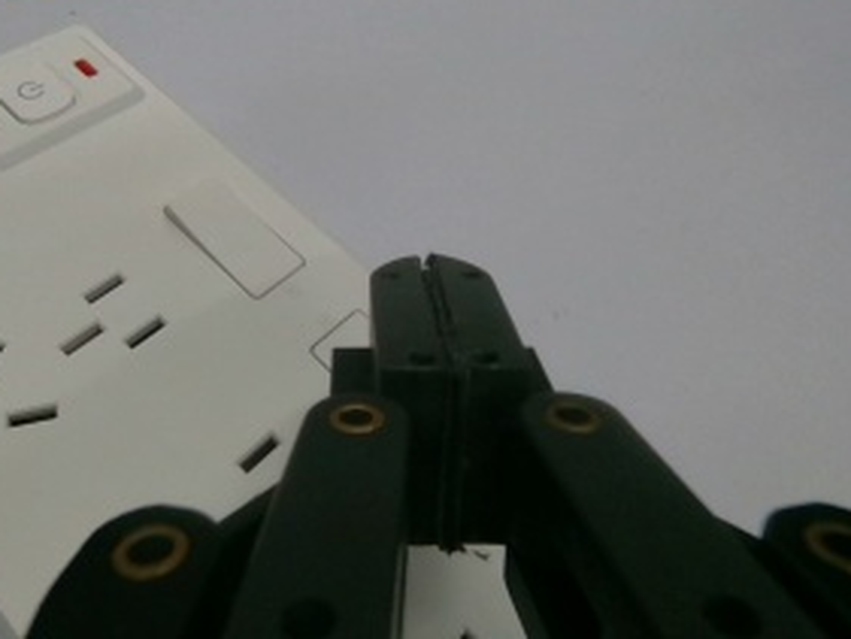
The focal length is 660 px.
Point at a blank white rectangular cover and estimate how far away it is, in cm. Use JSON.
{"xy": [234, 237], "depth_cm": 13.5}
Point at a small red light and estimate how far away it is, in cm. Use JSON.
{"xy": [86, 65], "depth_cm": 15.5}
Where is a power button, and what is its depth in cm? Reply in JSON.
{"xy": [31, 98], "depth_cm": 14.6}
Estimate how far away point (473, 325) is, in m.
0.086
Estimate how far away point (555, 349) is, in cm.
16.2
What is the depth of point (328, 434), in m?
0.068
